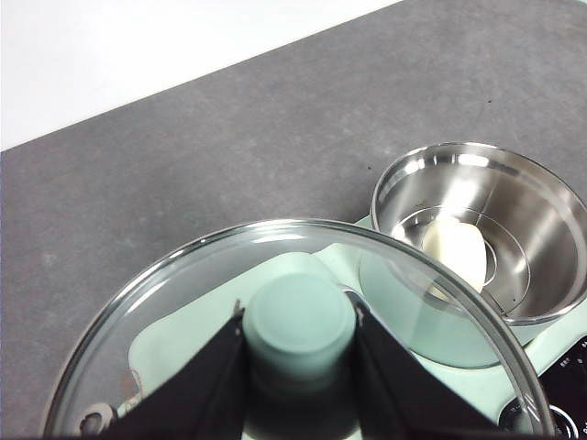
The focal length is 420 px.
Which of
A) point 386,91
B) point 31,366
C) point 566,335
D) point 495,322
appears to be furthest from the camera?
point 386,91

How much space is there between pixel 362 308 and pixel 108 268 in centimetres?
38.7

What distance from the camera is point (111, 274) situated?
1.411 feet

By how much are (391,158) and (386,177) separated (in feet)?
0.703

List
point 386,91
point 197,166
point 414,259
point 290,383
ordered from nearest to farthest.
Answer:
point 290,383 → point 414,259 → point 197,166 → point 386,91

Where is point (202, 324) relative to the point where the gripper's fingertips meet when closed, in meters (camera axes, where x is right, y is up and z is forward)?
(-0.042, -0.014, 0.053)

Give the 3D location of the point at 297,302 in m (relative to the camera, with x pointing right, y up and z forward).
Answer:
(-0.001, -0.020, 0.101)

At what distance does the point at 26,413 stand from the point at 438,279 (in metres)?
0.365

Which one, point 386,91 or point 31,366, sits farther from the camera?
point 386,91

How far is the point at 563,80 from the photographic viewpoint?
0.626 meters

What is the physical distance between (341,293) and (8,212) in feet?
1.666

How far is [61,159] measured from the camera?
0.528 m

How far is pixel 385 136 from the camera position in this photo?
55.4 cm

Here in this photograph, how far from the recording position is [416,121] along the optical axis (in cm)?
57.2

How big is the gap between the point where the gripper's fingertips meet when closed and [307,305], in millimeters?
25

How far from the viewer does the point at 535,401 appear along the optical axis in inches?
5.46

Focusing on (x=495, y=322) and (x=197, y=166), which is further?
(x=197, y=166)

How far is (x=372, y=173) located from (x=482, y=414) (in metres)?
0.457

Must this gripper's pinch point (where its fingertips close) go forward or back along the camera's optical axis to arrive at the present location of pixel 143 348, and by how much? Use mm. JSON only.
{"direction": "forward", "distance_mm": 43}

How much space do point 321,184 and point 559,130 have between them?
33.5 cm

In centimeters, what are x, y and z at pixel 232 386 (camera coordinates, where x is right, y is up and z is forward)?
(-1.4, -3.5, 8.9)

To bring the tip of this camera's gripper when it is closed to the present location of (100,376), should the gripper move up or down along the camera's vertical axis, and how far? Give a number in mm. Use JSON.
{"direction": "down", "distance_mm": 27}

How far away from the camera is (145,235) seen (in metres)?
0.460

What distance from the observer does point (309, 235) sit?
19.5cm

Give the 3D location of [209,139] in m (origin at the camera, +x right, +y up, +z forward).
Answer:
(-0.120, 0.107, 0.551)

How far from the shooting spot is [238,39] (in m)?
0.629

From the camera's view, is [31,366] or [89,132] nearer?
[31,366]
